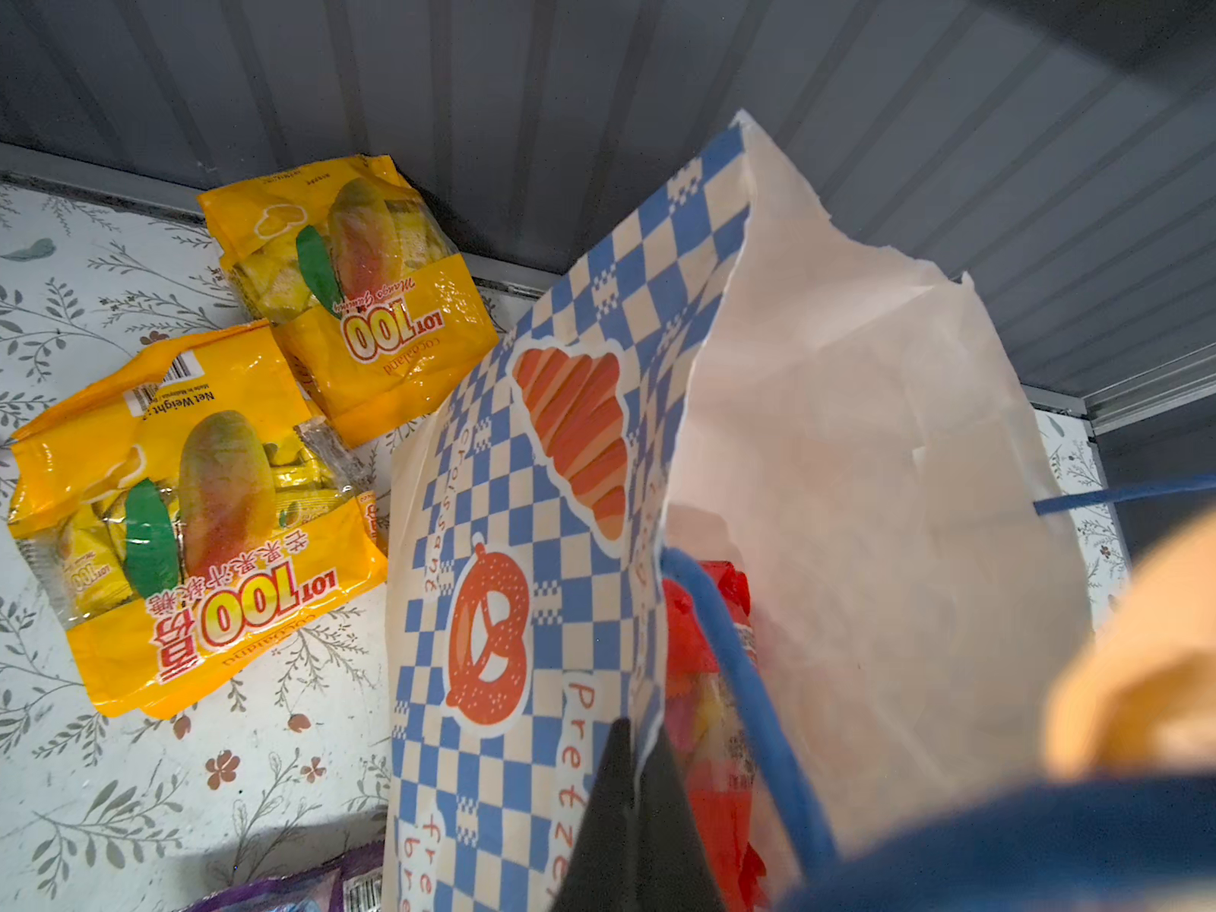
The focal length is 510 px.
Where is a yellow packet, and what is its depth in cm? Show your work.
Pixel: (185, 555)
Opposite edges: (98, 382), (265, 650)
Apparent size = sqrt((265 - 98)^2 + (650 - 382)^2) = 316 px
Physical size ≈ 16.1 cm
Depth = focal length * physical size / apparent size = 510 * 16.1 / 316 = 26.0 cm
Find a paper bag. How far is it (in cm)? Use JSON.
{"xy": [509, 533], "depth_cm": 16.7}
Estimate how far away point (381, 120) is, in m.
0.35
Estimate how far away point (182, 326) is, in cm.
34.9
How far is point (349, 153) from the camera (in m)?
0.37
